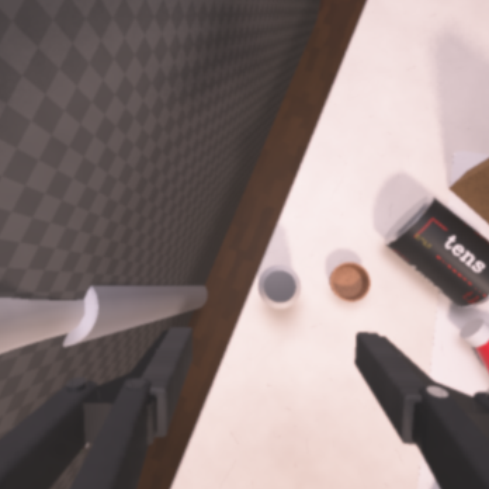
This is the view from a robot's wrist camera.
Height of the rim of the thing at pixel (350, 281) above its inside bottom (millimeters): 22
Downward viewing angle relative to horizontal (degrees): 81
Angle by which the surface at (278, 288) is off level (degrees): 0
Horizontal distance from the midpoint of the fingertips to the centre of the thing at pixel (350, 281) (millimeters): 94
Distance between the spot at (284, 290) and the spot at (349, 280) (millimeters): 139
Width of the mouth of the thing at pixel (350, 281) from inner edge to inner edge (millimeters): 42
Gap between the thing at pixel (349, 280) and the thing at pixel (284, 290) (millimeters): 39
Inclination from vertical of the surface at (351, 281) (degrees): 89
